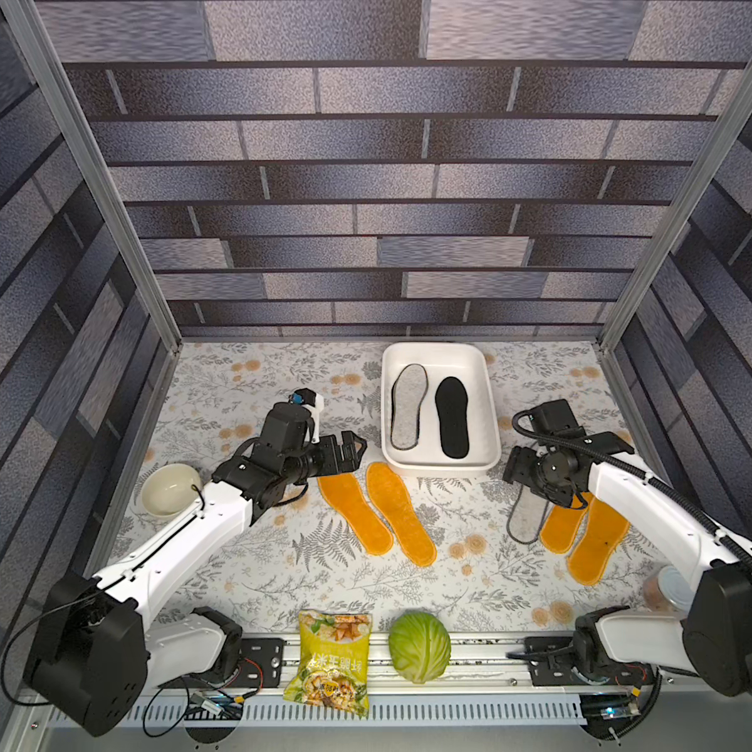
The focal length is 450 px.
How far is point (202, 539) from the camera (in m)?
0.503
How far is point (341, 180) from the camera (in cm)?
94.0
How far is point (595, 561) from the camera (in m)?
0.857
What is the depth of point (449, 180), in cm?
95.2
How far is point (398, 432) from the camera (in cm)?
102.6
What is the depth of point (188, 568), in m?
0.494
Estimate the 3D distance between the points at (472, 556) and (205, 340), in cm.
87.5
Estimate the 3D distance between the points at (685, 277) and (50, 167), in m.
1.260
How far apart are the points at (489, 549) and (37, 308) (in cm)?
91.4
